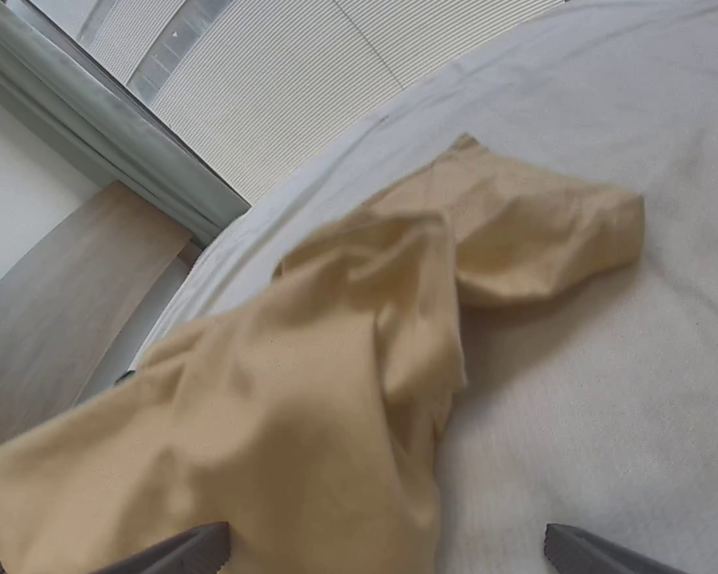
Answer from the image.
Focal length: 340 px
> i need the depth for pixel (603,316)
about 104 mm
> What's the z-distance of pixel (571,72) from the camera?
about 293 mm
> What's the z-distance of pixel (527,171) from the camera?
about 181 mm
> Depth reading at pixel (248,187)?
about 1288 mm
> Now find how far pixel (676,369) is from pixel (527,171).
about 138 mm
